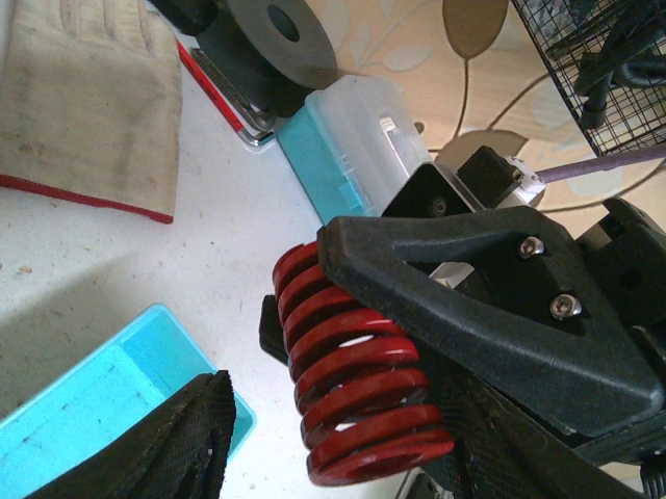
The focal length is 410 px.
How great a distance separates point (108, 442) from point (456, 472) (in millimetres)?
270

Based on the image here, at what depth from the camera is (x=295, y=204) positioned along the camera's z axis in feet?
1.682

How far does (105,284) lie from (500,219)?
0.299 meters

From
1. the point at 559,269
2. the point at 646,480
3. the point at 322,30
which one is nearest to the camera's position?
the point at 559,269

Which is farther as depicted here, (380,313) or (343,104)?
(343,104)

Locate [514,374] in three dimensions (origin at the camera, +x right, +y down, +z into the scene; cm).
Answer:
(3.9, 2.7, 9.0)

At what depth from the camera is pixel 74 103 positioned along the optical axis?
0.325 meters

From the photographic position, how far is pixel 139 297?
1.066 feet

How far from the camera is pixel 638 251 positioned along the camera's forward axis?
0.378 ft

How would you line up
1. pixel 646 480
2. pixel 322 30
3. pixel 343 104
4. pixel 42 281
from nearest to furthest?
pixel 646 480, pixel 42 281, pixel 343 104, pixel 322 30

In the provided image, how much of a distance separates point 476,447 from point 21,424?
0.281 m

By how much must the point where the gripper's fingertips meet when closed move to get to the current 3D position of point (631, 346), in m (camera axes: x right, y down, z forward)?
(0.074, -0.010, 0.007)

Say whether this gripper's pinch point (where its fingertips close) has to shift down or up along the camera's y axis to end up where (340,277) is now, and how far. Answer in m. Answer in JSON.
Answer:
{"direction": "up", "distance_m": 0.029}

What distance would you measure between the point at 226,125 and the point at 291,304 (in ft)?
1.381

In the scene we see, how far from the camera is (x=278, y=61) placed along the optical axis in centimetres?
47.7

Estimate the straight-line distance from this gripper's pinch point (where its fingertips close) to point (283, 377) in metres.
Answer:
0.323

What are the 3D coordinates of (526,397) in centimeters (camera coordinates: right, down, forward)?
(4.4, 3.4, 9.4)

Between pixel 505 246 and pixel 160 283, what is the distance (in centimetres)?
30.2

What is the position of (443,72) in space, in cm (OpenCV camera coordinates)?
(13.7, -23.9, 52.9)

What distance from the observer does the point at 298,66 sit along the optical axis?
50.6 centimetres

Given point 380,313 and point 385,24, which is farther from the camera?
point 385,24

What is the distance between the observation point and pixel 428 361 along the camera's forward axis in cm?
10.0

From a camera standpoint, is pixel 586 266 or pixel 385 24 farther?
pixel 385 24

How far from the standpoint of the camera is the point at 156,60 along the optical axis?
38.7 cm

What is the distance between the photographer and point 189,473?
70 mm

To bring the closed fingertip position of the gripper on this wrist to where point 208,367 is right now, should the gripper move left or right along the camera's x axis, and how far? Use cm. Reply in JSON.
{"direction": "left", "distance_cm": 8.8}

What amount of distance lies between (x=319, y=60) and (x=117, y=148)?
314mm
